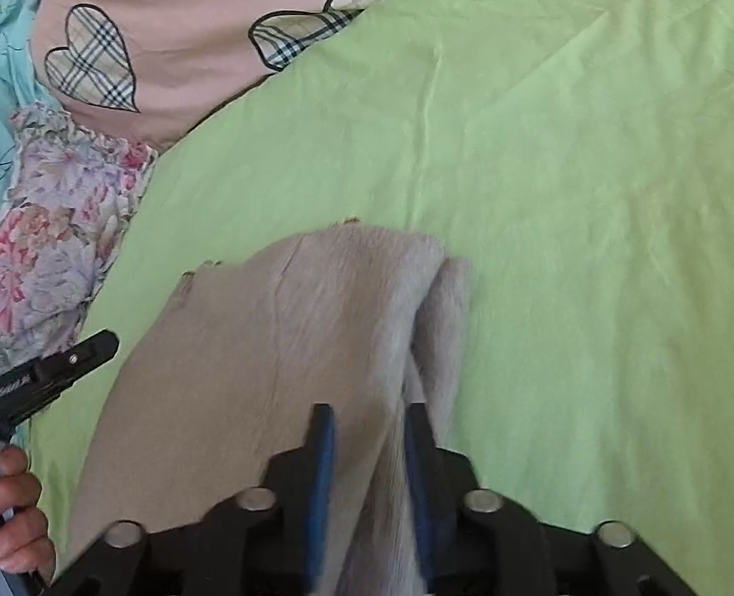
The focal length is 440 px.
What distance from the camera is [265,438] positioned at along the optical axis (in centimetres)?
15.5

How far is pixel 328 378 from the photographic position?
6.22 inches

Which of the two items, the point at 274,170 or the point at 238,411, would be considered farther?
the point at 274,170

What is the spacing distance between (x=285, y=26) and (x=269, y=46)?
0.132ft

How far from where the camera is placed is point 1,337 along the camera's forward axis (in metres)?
0.46

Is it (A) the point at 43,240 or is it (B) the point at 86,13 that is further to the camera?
(A) the point at 43,240

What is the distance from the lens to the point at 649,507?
11.5 cm

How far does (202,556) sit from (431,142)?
0.26 m

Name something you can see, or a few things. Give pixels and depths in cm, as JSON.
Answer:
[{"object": "garment", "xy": [257, 348], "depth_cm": 19.1}]

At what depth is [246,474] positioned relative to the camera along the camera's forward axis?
0.487 feet

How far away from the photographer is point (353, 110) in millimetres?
330

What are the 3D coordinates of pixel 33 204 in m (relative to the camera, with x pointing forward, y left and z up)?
(0.505, 0.490, 0.139)

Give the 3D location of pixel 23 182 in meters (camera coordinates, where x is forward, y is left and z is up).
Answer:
(0.502, 0.519, 0.178)

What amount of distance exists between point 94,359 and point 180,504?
0.16 metres

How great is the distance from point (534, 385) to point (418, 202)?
0.13m

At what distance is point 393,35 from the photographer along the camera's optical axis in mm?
341

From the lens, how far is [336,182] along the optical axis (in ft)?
0.99

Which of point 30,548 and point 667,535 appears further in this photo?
point 30,548
